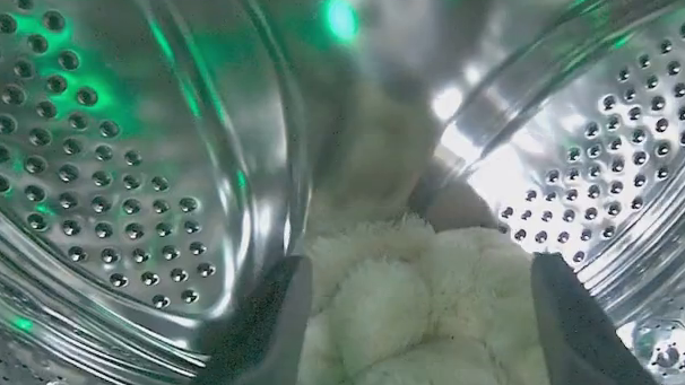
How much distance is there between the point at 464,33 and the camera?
0.286 metres

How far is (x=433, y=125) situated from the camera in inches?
11.97

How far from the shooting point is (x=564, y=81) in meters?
0.306

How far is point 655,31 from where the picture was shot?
296mm

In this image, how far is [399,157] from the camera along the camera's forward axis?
0.307 m

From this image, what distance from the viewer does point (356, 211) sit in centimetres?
30.8

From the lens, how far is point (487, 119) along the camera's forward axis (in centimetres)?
31.0

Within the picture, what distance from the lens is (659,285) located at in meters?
0.310

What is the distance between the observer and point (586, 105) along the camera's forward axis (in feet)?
1.004
